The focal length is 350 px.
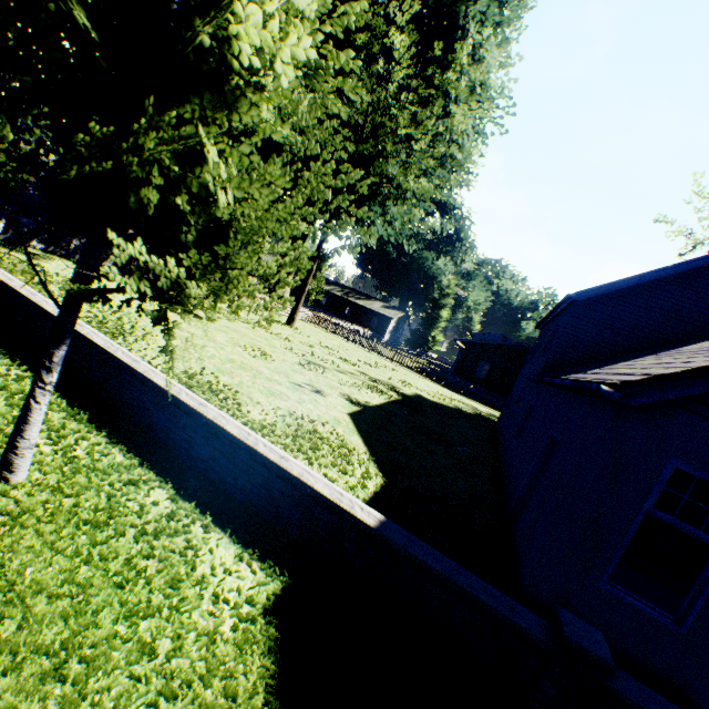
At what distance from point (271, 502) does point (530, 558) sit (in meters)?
4.13

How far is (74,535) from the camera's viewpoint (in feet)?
10.6

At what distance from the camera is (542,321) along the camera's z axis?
20.5 m

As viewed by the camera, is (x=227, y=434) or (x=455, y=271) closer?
(x=227, y=434)

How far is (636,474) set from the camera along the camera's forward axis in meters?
4.93

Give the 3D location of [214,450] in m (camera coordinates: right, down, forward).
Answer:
(-1.97, 1.35, 4.99)

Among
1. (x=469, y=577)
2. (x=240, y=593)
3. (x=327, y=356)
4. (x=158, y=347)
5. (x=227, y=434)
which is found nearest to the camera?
(x=240, y=593)

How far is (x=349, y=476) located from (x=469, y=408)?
19.7 metres

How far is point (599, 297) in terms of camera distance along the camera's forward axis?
1370 cm

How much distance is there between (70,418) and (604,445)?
296 inches

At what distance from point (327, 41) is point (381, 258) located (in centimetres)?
4391

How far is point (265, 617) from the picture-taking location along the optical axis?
3.33 m

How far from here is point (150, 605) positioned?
2928 millimetres

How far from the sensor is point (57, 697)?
220 centimetres

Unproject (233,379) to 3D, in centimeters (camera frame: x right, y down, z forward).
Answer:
(-326, 67, 953)

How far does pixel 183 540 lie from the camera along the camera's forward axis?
12.4ft

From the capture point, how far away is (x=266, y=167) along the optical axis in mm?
3666

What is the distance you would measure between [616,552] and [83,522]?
6.59 m

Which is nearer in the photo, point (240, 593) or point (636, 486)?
point (240, 593)

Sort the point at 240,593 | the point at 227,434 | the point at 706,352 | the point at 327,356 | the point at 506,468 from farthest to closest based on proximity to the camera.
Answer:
the point at 327,356 > the point at 506,468 > the point at 706,352 > the point at 227,434 > the point at 240,593

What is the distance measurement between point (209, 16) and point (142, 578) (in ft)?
14.6

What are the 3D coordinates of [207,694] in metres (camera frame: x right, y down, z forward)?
(-1.04, 2.41, 2.52)

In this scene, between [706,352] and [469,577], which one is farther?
[706,352]
